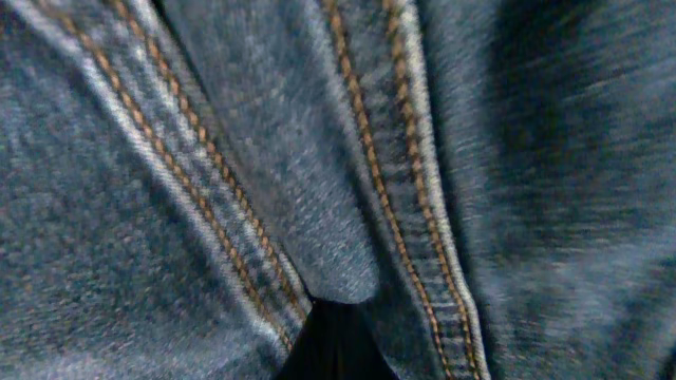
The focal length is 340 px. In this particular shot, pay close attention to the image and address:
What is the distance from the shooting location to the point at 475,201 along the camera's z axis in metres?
0.099

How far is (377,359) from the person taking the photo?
0.060 m

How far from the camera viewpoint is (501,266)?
0.349 ft

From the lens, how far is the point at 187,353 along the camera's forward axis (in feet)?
0.373

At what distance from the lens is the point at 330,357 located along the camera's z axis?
6.3 cm
